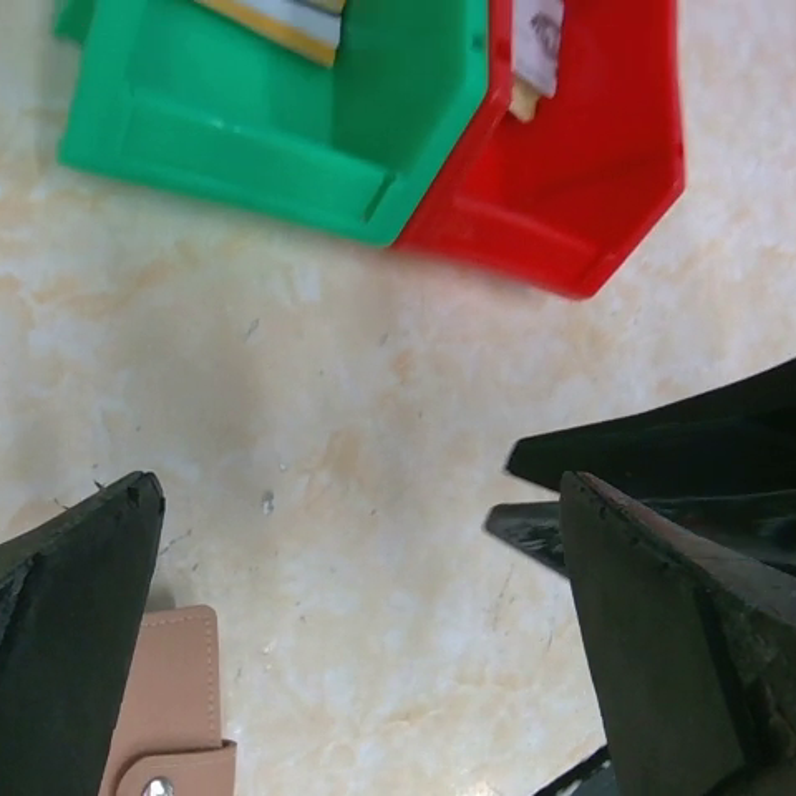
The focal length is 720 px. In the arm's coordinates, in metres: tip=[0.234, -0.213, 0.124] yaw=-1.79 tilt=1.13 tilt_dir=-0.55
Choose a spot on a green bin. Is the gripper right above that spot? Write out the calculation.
Green bin: at (213, 116)
Where the gripper would land: (167, 498)
Error right in the picture ≈ -0.009 m (as if seen from straight overhead; perspective puts the point's pixel right of the landing spot)
Error up in the picture ≈ 0.113 m
Picture right, in the arm's axes = (cos(yaw), sin(yaw)) = (cos(-1.79), sin(-1.79)) = (-0.217, -0.976)
Picture up, in the arm's axes = (-sin(yaw), cos(yaw)) = (0.976, -0.217)
Move = error right × picture right + error up × picture up = -0.009 × (-0.217, -0.976) + 0.113 × (0.976, -0.217) = (0.112, -0.016) m
Target = tip + move = (0.234, -0.213) + (0.112, -0.016) = (0.346, -0.229) m
Distance to move = √(0.112² + (-0.016)²) = 0.113 m
Lined up (within 0.02 m)? 0.113 ≥ 0.02, so no
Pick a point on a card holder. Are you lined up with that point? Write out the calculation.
Card holder: at (173, 753)
Where the gripper would land: (167, 498)
Error right in the picture ≈ -0.001 m
Error up in the picture ≈ -0.077 m
Picture right, in the arm's axes = (cos(yaw), sin(yaw)) = (cos(-1.79), sin(-1.79)) = (-0.217, -0.976)
Picture up, in the arm's axes = (-sin(yaw), cos(yaw)) = (0.976, -0.217)
Move = error right × picture right + error up × picture up = -0.001 × (-0.217, -0.976) + (-0.077) × (0.976, -0.217) = (-0.075, 0.018) m
Target = tip + move = (0.234, -0.213) + (-0.075, 0.018) = (0.159, -0.195) m
Distance to move = √((-0.075)² + 0.018²) = 0.077 m
Lined up (within 0.02 m)? 0.077 ≥ 0.02, so no
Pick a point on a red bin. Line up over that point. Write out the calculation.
Red bin: at (554, 189)
Where the gripper would land: (167, 498)
Error right in the picture ≈ 0.180 m
Error up in the picture ≈ 0.151 m
Picture right, in the arm's axes = (cos(yaw), sin(yaw)) = (cos(-1.79), sin(-1.79)) = (-0.217, -0.976)
Picture up, in the arm's axes = (-sin(yaw), cos(yaw)) = (0.976, -0.217)
Move = error right × picture right + error up × picture up = 0.180 × (-0.217, -0.976) + 0.151 × (0.976, -0.217) = (0.108, -0.208) m
Target = tip + move = (0.234, -0.213) + (0.108, -0.208) = (0.342, -0.421) m
Distance to move = √(0.108² + (-0.208)²) = 0.234 m
Already lined up (within 0.02 m)? 0.234 ≥ 0.02, so no
